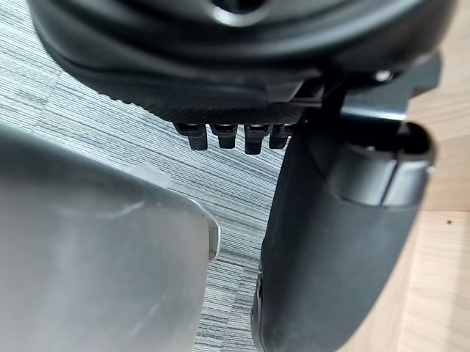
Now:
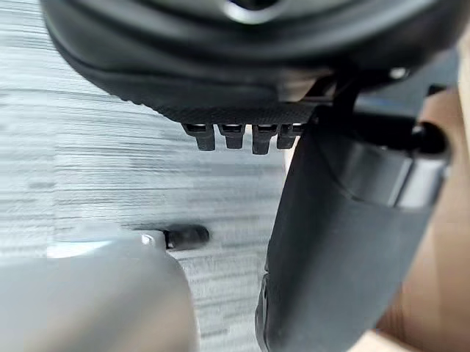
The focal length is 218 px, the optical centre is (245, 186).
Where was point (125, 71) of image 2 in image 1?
on the gripper
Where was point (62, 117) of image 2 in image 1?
hidden
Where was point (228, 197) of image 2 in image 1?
[244, 196]
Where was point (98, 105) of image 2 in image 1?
hidden
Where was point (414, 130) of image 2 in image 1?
on the gripper
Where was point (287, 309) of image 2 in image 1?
on the gripper
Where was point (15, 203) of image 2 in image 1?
[10, 112]
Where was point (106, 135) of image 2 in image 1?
hidden
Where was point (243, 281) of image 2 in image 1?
[228, 298]
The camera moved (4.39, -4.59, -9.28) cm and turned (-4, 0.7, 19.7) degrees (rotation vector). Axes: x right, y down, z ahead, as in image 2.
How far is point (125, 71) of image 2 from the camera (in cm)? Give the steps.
Same point in image 1: it moves with the camera, so can't triangulate
Depth by eye: about 4.7 cm
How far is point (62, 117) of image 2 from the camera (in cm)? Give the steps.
Same point in image 1: hidden, so can't triangulate
Depth by eye: about 53.0 cm
